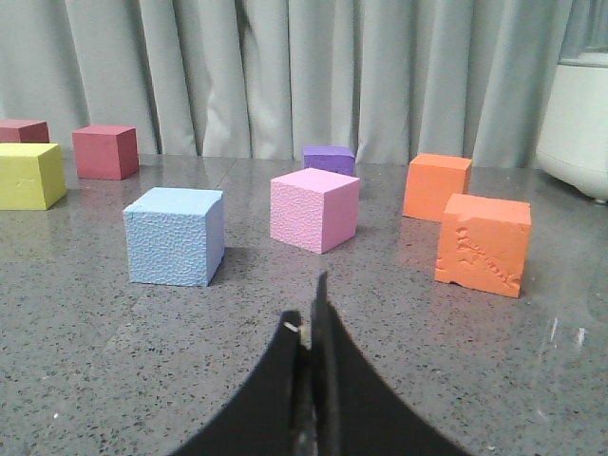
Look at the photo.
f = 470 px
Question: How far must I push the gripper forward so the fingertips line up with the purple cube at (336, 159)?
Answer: 43.6 cm

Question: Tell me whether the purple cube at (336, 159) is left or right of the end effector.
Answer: right

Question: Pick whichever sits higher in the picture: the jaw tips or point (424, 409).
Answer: the jaw tips

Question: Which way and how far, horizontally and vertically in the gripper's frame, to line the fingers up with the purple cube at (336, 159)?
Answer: right 3.5 cm, down 5.7 cm

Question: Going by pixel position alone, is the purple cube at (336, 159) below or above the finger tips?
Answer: above

